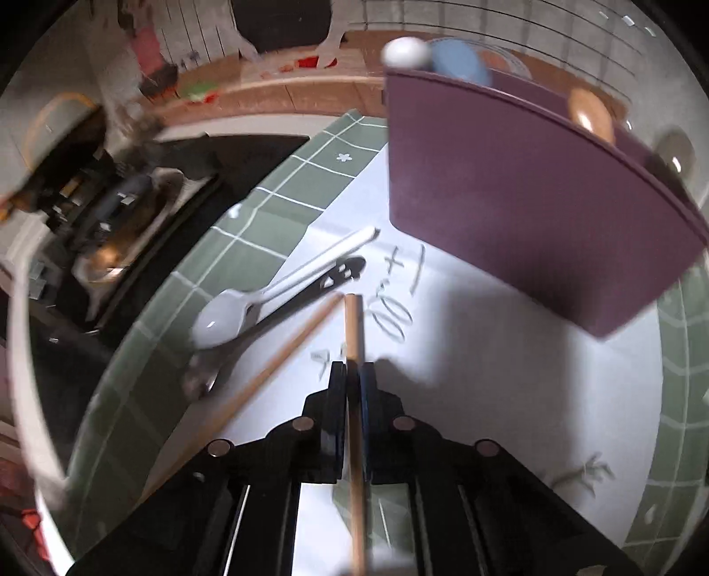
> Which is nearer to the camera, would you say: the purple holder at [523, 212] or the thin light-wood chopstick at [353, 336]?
the purple holder
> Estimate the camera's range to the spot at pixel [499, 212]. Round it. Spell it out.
twelve centimetres
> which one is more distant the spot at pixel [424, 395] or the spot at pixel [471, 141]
the spot at pixel [424, 395]
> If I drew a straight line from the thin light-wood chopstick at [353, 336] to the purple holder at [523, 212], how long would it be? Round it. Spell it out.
eleven centimetres
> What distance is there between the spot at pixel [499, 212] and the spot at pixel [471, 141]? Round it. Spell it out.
four centimetres
